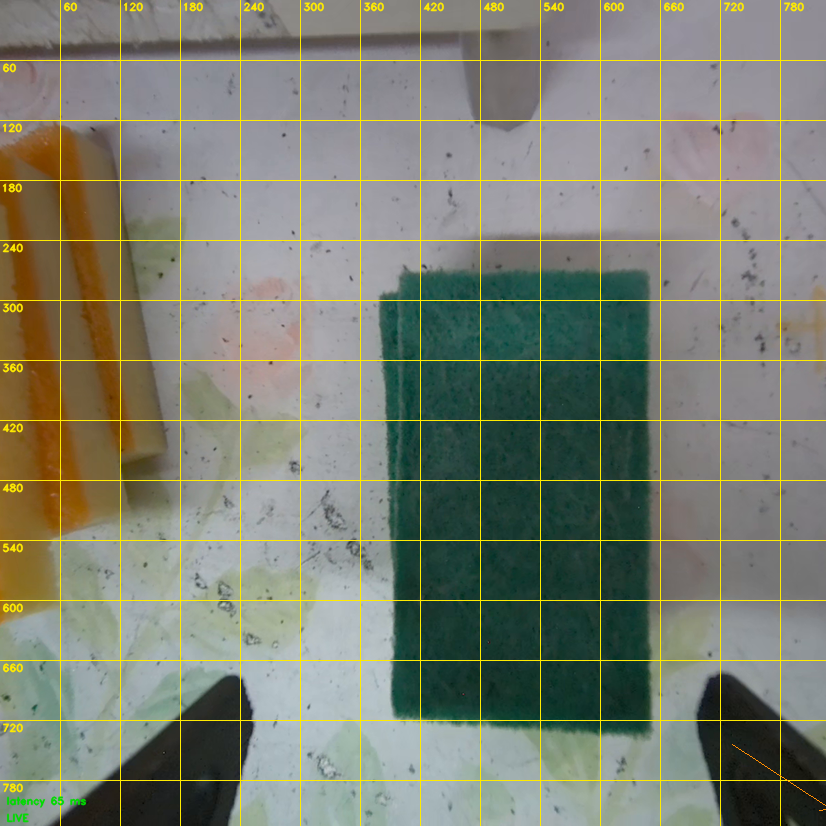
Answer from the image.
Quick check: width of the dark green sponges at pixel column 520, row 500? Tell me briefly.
Around 0.073 m across.
